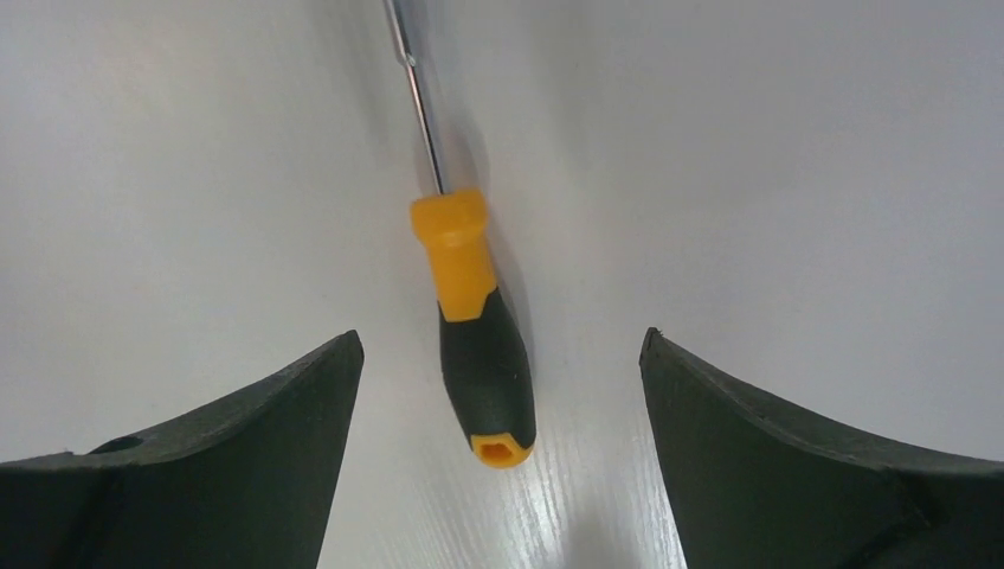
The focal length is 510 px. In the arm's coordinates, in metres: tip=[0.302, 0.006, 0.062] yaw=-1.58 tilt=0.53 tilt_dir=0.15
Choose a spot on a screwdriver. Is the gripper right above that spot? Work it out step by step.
Screwdriver: at (482, 350)
Spot straight below the gripper: (513, 280)
Error right in the picture ≈ -0.009 m
Error up in the picture ≈ -0.017 m
Picture right, in the arm's axes = (cos(yaw), sin(yaw)) = (cos(-1.58), sin(-1.58)) = (-0.009, -1.000)
Picture up, in the arm's axes = (-sin(yaw), cos(yaw)) = (1.000, -0.009)
Move = error right × picture right + error up × picture up = -0.009 × (-0.009, -1.000) + (-0.017) × (1.000, -0.009) = (-0.017, 0.009) m
New position = tip + move = (0.302, 0.006) + (-0.017, 0.009) = (0.285, 0.015) m
Distance to move = √((-0.017)² + 0.009²) = 0.019 m
Lined up (within 0.02 m)? 0.019 < 0.02, so yes
